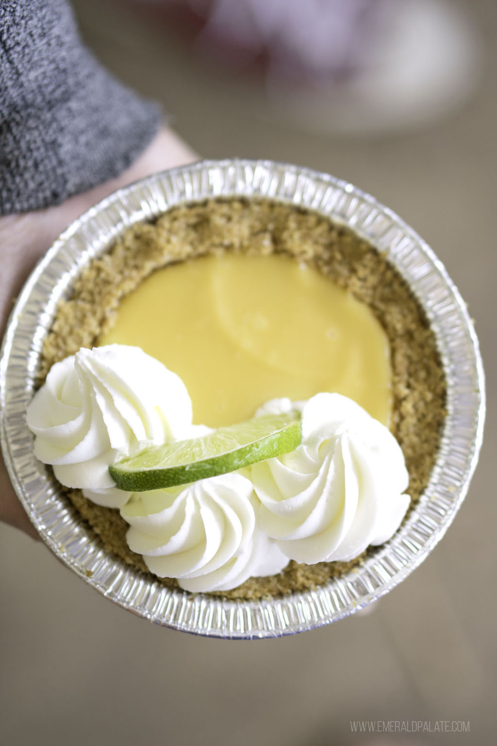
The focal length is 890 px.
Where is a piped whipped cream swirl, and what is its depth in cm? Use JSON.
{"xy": [104, 415], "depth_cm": 21.6}
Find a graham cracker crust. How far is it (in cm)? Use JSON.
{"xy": [263, 240], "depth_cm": 23.9}
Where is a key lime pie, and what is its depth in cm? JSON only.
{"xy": [227, 368], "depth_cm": 23.3}
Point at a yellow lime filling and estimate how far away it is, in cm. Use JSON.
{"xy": [256, 335], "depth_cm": 23.5}
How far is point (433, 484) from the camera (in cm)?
23.3
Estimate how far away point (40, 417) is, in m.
0.224
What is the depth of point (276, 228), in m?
0.241
